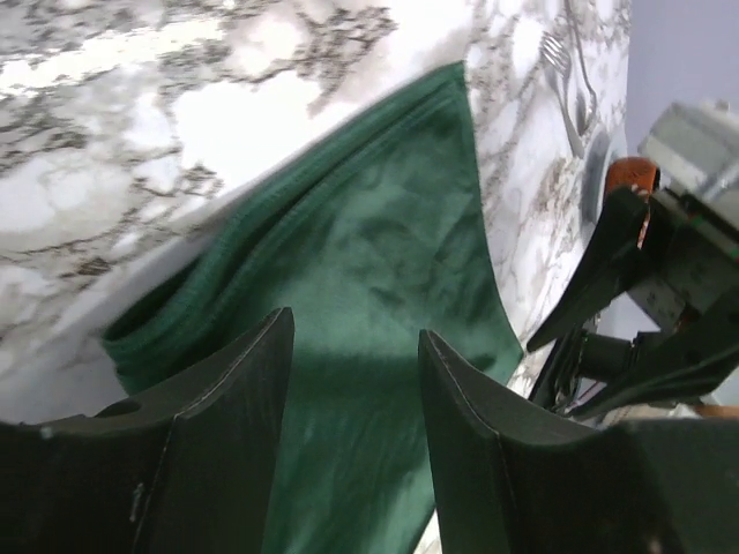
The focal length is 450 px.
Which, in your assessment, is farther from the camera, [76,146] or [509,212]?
[509,212]

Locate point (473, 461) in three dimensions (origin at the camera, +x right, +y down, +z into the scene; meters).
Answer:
(0.014, 0.025, 0.063)

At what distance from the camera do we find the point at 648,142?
0.191 meters

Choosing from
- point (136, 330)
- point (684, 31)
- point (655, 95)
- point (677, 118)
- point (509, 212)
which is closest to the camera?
point (136, 330)

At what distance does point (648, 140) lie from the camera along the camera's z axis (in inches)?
7.51

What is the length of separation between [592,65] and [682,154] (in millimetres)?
371

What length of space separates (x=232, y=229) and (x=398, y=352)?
12.4cm

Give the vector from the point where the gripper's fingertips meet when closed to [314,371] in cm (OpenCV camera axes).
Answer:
(-1.9, 2.0, 4.8)

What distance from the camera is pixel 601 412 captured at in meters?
0.265

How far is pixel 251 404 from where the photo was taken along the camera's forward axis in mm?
96

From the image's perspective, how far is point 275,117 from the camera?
16.4cm

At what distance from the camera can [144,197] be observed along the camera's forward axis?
13.1 cm

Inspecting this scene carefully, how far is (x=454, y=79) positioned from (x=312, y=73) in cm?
11.1

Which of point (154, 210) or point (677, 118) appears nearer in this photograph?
point (154, 210)

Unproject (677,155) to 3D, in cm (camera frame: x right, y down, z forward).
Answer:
(12.4, -5.2, 18.1)

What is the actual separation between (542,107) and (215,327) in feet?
1.115

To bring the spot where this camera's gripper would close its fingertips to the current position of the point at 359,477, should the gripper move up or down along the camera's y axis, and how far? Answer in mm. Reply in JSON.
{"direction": "down", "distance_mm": 83}

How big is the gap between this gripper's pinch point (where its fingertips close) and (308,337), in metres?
0.047

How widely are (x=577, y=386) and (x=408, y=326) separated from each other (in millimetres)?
464

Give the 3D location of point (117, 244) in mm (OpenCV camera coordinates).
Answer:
(-72, -11, 127)

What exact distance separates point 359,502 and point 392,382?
65 millimetres

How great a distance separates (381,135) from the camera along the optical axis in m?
0.207

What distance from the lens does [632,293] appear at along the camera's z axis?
0.294 metres

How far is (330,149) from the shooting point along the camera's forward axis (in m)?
0.185

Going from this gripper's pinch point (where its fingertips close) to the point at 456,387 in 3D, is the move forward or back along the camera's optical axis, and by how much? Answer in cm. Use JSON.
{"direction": "back", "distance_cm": 5.6}

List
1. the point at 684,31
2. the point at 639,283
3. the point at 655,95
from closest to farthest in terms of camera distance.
the point at 639,283 → the point at 684,31 → the point at 655,95

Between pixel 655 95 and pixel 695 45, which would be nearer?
pixel 695 45
